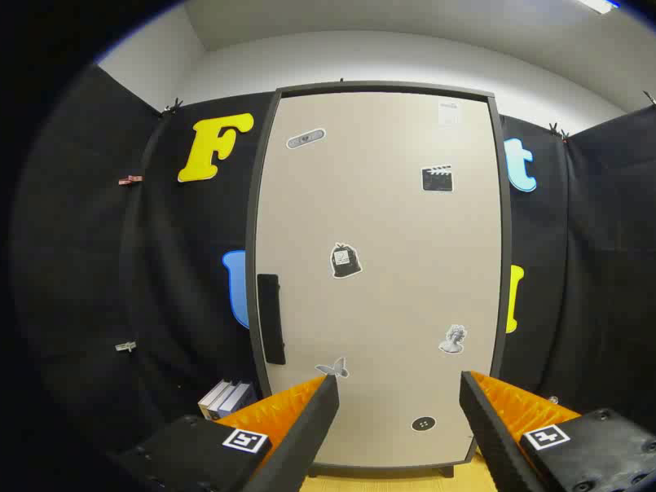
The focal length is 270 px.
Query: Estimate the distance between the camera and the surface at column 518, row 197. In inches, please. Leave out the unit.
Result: 35.7
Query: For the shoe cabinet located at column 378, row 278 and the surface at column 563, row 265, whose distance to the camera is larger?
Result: surface at column 563, row 265
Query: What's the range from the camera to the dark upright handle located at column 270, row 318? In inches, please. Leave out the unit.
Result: 17.4
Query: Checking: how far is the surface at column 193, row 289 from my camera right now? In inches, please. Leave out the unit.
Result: 36.9
